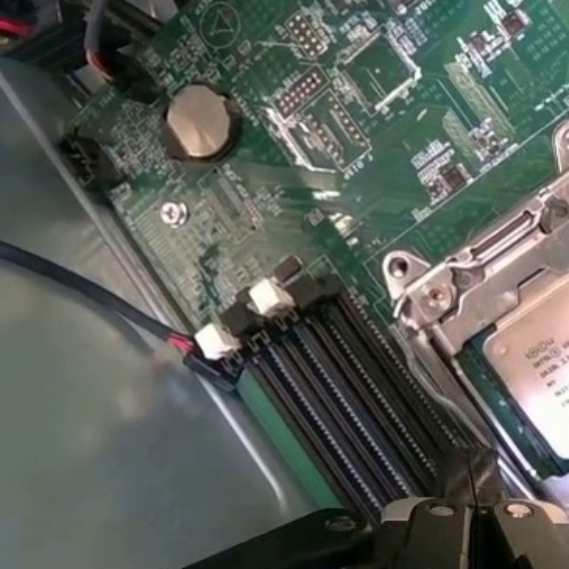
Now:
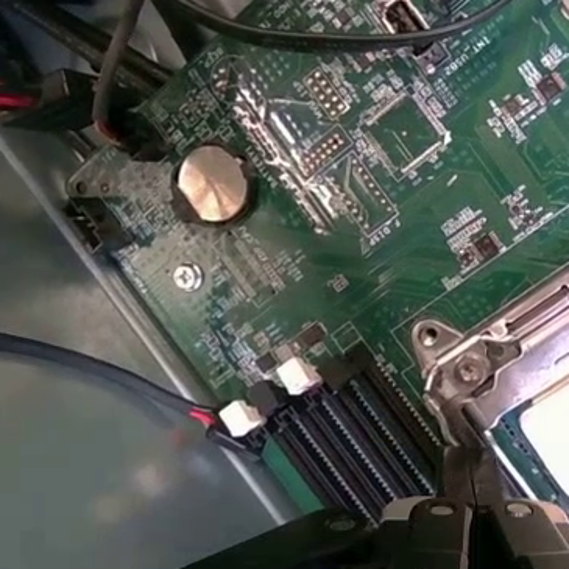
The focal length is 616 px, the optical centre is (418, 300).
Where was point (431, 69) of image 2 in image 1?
[402, 9]
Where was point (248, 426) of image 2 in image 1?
[222, 349]
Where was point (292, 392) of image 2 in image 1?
[263, 312]
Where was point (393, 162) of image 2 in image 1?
[367, 99]
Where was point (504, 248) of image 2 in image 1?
[471, 179]
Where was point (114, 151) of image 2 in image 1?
[109, 95]
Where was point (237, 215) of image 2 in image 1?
[221, 152]
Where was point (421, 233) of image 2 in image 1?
[392, 166]
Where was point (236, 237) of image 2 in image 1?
[220, 175]
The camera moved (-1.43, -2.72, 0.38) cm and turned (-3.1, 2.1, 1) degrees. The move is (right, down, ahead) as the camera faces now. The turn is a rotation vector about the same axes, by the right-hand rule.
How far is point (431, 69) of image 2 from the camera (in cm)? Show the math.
Match in image 1: (402, 9)
Lens distortion: small
With the camera's turn undone = (402, 9) rotated by (3.1, -2.1, -1) degrees = (373, -33)
Shift in y = -33 - 69 = -102 px
Pixels from centre = -33 - 300 = -333 px
Depth = (focal length × move down - pixels from centre × move ahead) / shift = (616 × (-2.72) - (-333) × 0.38) / (-102) = (-1675.52 - (-126.54)) / (-102) = -1548.98 / (-102) = 15.2 cm
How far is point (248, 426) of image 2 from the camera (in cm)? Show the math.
Match in image 1: (222, 349)
Lens distortion: small
With the camera's turn undone = (222, 349) rotated by (3.1, -2.1, -1) degrees = (198, 320)
Shift in y = 320 - 426 = -106 px
Pixels from centre = 320 - 300 = 20 px
Depth = (focal length × move down - pixels from centre × move ahead) / shift = (616 × (-2.72) - 20 × 0.38) / (-106) = (-1675.52 - 7.6) / (-106) = -1683.12 / (-106) = 15.9 cm
